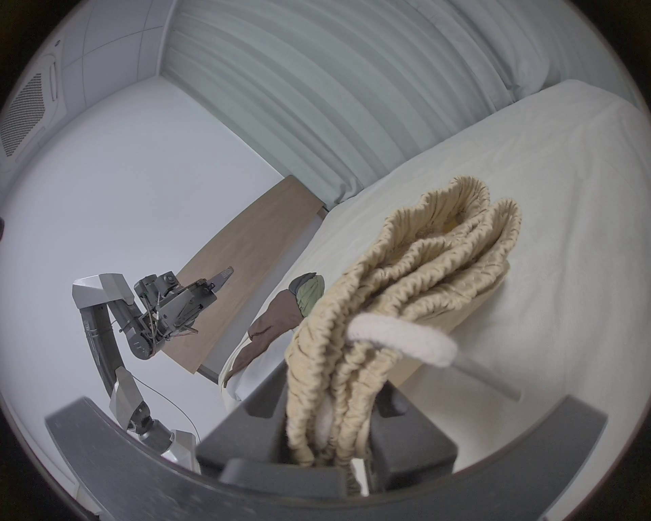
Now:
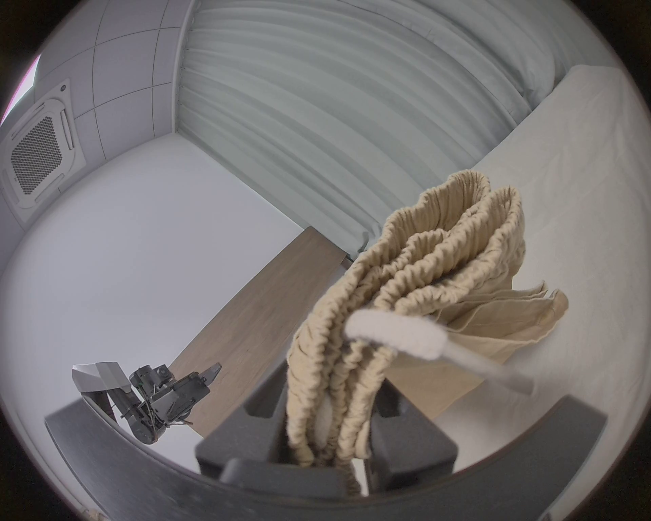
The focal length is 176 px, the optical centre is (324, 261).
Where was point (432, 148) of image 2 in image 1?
[414, 115]
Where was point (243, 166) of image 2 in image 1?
[229, 111]
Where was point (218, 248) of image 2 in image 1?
[200, 190]
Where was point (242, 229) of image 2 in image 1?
[225, 172]
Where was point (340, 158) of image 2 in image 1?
[327, 112]
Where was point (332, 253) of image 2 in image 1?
[310, 201]
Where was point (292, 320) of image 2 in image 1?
[270, 258]
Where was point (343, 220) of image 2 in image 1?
[323, 171]
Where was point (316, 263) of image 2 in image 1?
[294, 209]
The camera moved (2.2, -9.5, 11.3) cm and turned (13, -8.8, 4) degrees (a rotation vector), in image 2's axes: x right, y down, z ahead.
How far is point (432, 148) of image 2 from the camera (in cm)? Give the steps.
In image 1: (414, 115)
Lens distortion: too large to triangulate
Estimated depth ≈ 70.9 cm
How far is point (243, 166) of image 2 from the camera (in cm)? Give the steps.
In image 1: (229, 111)
Lens distortion: too large to triangulate
Estimated depth ≈ 129.8 cm
